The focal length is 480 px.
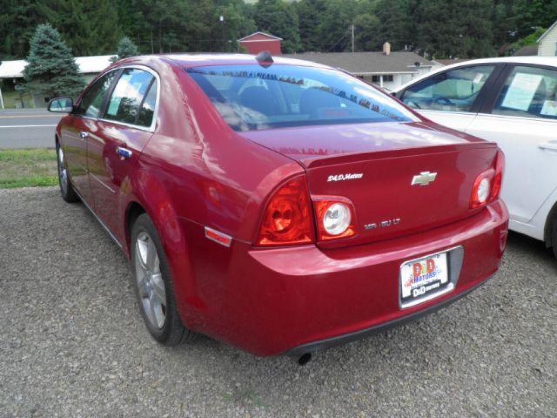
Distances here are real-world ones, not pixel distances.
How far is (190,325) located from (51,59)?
126 ft

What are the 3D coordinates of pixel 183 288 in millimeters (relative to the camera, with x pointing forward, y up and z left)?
(2223, -372, 443)

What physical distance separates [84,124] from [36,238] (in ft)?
3.87

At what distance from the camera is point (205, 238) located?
204 centimetres

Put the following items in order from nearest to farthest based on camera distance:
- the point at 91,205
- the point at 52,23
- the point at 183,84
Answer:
the point at 183,84, the point at 91,205, the point at 52,23

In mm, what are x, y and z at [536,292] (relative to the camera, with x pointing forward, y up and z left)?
(3279, -571, -1776)

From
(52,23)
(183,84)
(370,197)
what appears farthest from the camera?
(52,23)

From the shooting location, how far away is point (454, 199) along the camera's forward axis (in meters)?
2.29

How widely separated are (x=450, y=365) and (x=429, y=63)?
59560 mm

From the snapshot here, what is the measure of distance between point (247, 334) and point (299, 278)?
1.20 feet

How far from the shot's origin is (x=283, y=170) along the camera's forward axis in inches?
72.7

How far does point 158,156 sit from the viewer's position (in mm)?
2430

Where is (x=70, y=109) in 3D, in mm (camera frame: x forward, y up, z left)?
(4535, 944, 1981)

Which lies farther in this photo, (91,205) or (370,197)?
(91,205)

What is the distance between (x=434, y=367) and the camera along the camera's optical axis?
8.13ft

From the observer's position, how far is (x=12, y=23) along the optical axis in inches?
2219

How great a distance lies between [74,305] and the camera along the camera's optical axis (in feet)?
10.2

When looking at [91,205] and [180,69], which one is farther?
[91,205]

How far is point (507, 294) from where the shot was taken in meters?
3.25

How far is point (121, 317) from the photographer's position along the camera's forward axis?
2.97m

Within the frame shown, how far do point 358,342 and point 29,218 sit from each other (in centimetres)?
377

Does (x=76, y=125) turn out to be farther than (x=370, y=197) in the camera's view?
Yes

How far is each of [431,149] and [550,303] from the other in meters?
1.71
